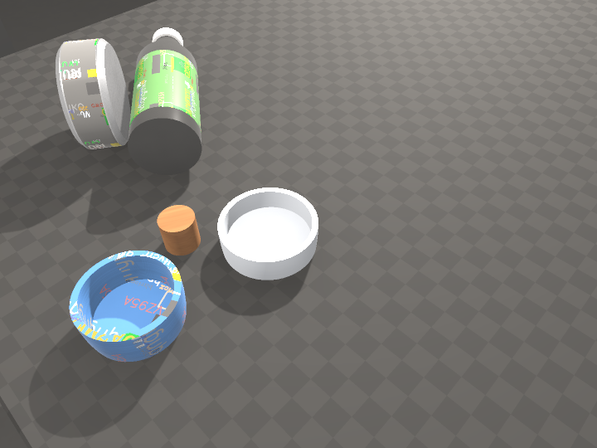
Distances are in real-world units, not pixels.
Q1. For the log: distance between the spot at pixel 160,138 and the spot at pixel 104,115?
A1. Roughly 2 inches.

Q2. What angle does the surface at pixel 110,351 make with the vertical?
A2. Roughly 4°.

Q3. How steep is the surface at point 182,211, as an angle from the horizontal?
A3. Roughly 0°.

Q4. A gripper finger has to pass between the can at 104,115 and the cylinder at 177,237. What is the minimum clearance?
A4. Roughly 4 inches.

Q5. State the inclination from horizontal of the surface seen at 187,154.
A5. Roughly 90°.

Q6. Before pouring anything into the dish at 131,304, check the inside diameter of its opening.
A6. Roughly 2 inches.

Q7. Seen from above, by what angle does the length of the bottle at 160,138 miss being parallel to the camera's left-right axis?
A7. Roughly 80°.

